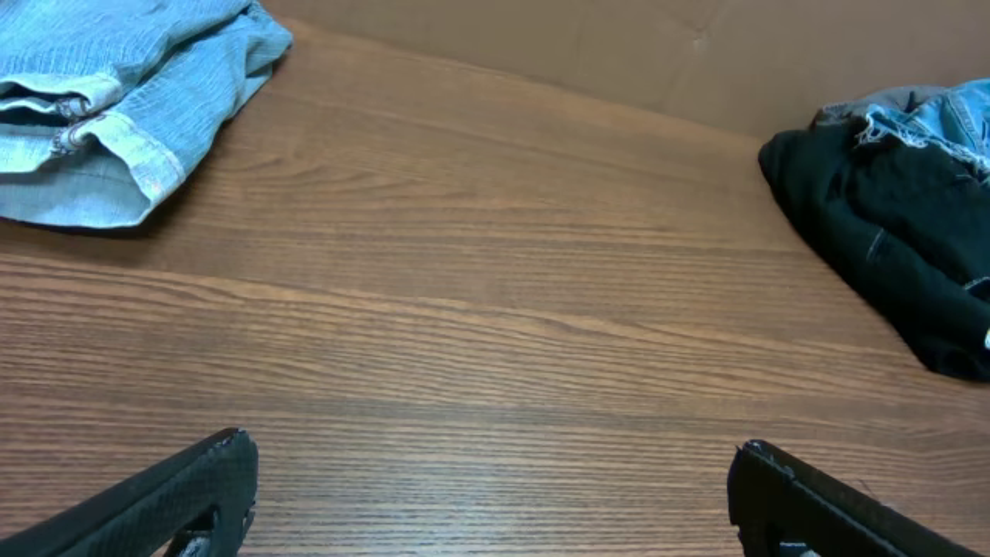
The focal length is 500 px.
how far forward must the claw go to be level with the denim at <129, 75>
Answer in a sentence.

Only counting the approach direction, the denim at <129, 75> is forward of the fingertip plane by 22.0 cm.

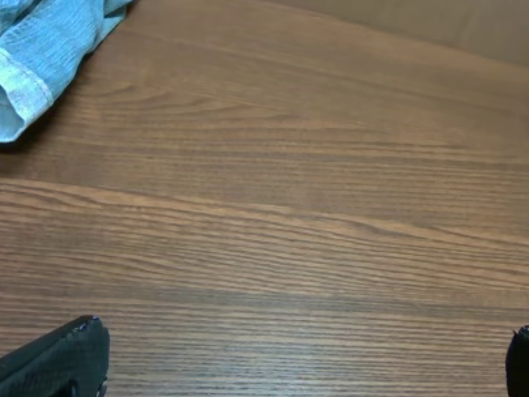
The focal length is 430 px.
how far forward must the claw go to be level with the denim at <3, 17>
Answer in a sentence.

Only counting the approach direction, the denim at <3, 17> is forward of the fingertip plane by 21.9 cm.

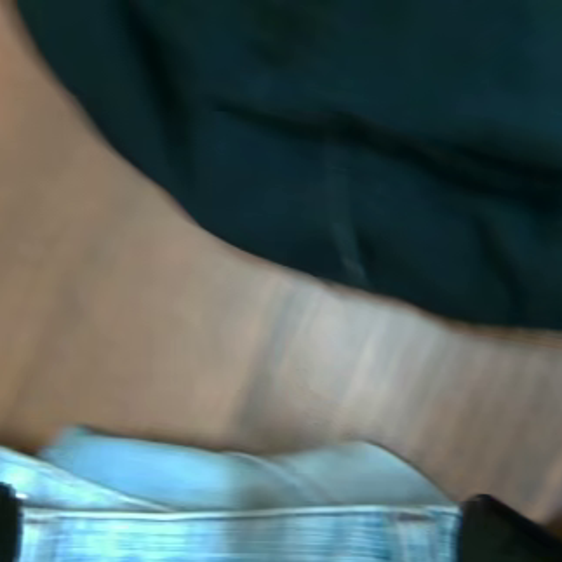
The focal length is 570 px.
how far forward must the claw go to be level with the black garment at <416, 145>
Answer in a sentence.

Only counting the approach direction, the black garment at <416, 145> is forward of the fingertip plane by 9.7 cm.

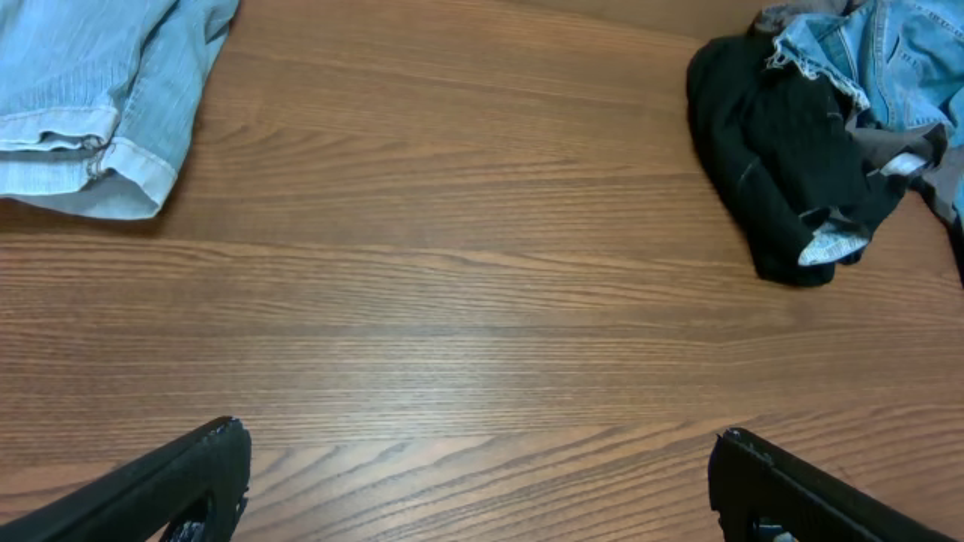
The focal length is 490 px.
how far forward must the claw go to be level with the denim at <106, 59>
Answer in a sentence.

Only counting the approach direction, the denim at <106, 59> is forward of the fingertip plane by 31.3 cm.

